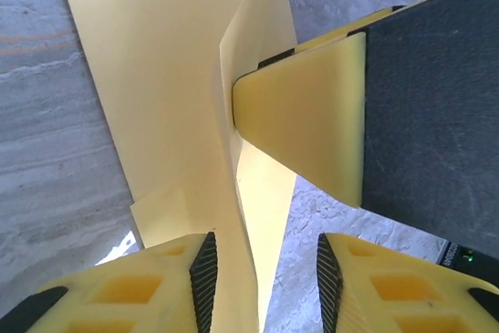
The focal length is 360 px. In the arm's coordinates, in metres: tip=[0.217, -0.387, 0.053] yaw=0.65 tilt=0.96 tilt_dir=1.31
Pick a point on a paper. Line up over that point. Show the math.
Paper: at (166, 36)
Going straight down, the gripper lands at: (182, 230)
Error right in the picture ≈ -0.009 m
Error up in the picture ≈ 0.063 m
Picture right, in the arm's axes = (cos(yaw), sin(yaw)) = (cos(0.65), sin(0.65)) = (0.796, 0.605)
Picture up, in the arm's axes = (-sin(yaw), cos(yaw)) = (-0.605, 0.796)
Move = error right * picture right + error up * picture up = -0.009 * (0.796, 0.605) + 0.063 * (-0.605, 0.796) = (-0.045, 0.045) m
New position = tip + move = (0.217, -0.387) + (-0.045, 0.045) = (0.172, -0.342) m
Distance to move = sqrt((-0.045)^2 + 0.045^2) = 0.064 m
Lined up to begin with (within 0.02 m)? 0.064 >= 0.02, so no
